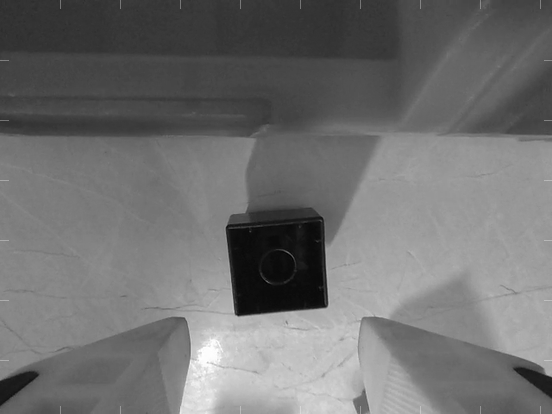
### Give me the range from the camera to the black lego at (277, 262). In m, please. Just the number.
0.113

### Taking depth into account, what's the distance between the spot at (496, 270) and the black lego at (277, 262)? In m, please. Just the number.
0.097

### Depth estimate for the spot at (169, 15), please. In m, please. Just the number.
0.114

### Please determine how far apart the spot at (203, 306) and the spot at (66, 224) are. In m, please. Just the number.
0.062

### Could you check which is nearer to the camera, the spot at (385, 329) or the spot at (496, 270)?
spot at (385, 329)

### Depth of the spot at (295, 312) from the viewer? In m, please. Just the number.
0.140

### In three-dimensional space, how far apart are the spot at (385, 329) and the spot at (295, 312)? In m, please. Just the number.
0.064

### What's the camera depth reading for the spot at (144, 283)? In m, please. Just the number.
0.135

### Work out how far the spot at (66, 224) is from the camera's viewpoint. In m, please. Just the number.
0.129

